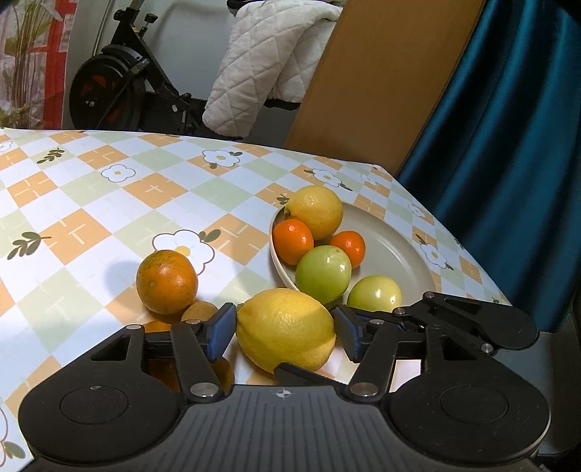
[request] Compute the depth of the spot at pixel 248,312 in camera coordinates.
[reply] 15.2 cm
[request] camera to the spot at pixel 409,55 longer than camera to the spot at pixel 133,274?
[reply] yes
[request] How far is the spot at pixel 56,264 from me, looking through this camera?
[reply] 16.0 cm
[request] I'm trying to tell which is farther from the camera, the spot at pixel 117,264 or the spot at pixel 385,362.
[reply] the spot at pixel 117,264
[request] What is the distance between the camera and the spot at pixel 306,152?
[reply] 67.5 cm
[request] How far is it from the spot at pixel 409,55 over to the spot at pixel 117,264?
[reply] 69.4 cm
[request] Report the point-to-point distance between the spot at pixel 385,362 and the spot at pixel 133,274.
[reply] 18.7 cm
